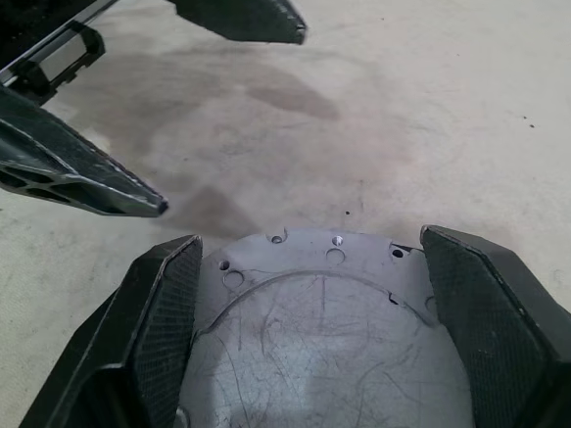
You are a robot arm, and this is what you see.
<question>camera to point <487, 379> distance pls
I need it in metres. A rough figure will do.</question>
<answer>approx. 0.07 m</answer>
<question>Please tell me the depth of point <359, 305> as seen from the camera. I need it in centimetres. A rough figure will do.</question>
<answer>approx. 10 cm</answer>
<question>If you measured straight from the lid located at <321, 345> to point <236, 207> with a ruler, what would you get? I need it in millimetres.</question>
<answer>approx. 67 mm</answer>
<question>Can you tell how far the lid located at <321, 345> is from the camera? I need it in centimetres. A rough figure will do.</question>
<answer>approx. 9 cm</answer>
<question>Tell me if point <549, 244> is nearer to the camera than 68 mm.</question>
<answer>no</answer>
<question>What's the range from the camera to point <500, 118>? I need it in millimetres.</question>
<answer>approx. 170 mm</answer>
